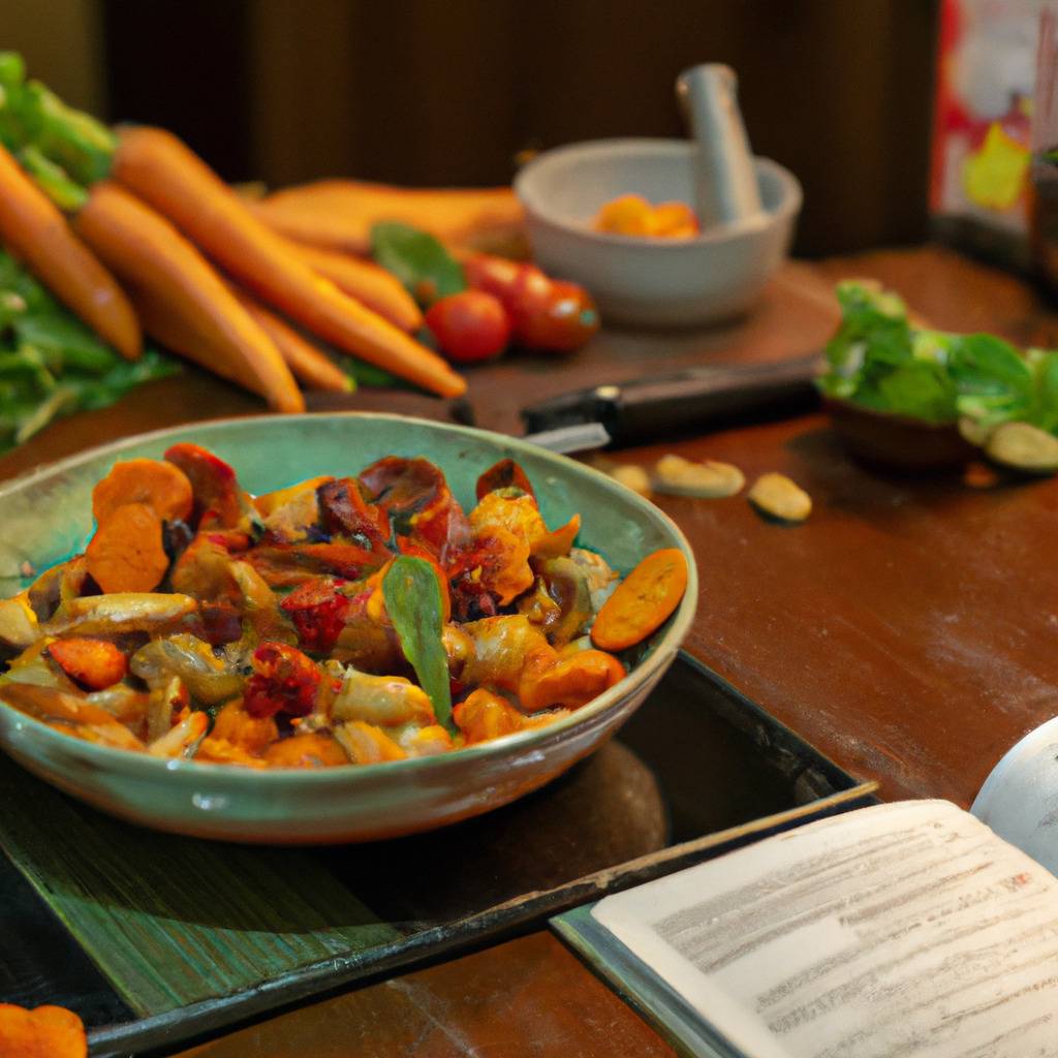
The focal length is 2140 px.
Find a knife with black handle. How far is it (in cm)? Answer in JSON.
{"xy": [682, 400], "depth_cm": 88.9}
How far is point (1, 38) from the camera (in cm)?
118.7
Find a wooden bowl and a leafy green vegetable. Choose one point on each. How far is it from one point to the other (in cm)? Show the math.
Wooden bowl: at (899, 439), depth ~ 86.2 cm
Leafy green vegetable: at (421, 628), depth ~ 65.0 cm
Difference in the image plane ~ 19.4 cm
Depth difference = 86.2 - 65.0 = 21.2 cm
Distance = sqrt(difference in the image plane**2 + depth difference**2) = sqrt(19.4**2 + 21.2**2) = 28.7 cm
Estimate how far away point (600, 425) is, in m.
0.864
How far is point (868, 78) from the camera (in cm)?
121.3
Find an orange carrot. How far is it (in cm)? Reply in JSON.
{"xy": [266, 258], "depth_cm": 100.1}
